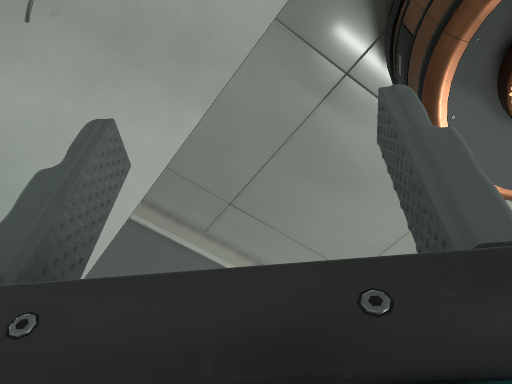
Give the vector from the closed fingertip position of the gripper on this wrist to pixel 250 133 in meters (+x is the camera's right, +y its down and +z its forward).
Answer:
(-0.014, -0.163, 1.253)

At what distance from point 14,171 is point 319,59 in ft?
2.955

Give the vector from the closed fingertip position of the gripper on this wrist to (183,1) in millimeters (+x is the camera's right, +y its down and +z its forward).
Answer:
(-71, -174, 304)

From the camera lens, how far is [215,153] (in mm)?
1452

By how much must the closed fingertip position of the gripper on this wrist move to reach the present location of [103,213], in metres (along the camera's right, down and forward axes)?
(-0.043, 0.028, -0.016)

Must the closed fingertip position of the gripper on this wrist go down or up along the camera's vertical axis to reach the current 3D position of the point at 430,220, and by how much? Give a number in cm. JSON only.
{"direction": "down", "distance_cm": 2.8}

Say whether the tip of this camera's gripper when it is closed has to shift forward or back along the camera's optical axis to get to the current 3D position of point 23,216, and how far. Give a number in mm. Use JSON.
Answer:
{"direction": "back", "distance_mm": 42}

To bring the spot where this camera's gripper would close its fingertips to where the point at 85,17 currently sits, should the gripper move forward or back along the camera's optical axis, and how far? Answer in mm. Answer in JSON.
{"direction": "forward", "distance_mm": 316}

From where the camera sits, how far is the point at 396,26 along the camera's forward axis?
1.048 meters

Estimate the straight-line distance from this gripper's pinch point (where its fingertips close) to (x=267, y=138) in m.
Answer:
1.272

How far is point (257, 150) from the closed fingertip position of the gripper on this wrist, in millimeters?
1295

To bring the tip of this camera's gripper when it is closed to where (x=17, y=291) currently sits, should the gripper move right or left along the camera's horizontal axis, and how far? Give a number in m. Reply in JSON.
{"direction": "left", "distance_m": 0.035}

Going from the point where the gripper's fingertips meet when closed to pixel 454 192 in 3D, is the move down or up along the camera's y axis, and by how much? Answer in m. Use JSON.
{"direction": "down", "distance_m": 0.022}

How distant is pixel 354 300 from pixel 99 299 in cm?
3.7

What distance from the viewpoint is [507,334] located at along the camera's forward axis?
0.053 metres

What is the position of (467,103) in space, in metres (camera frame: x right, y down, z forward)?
(0.405, -0.169, 0.849)

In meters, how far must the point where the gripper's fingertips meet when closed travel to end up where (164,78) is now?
0.385

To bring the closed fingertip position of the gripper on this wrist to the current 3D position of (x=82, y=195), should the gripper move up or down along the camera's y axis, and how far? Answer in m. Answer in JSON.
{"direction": "down", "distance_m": 0.022}

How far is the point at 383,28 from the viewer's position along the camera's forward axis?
119.8 centimetres

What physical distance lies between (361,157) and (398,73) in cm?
43.1
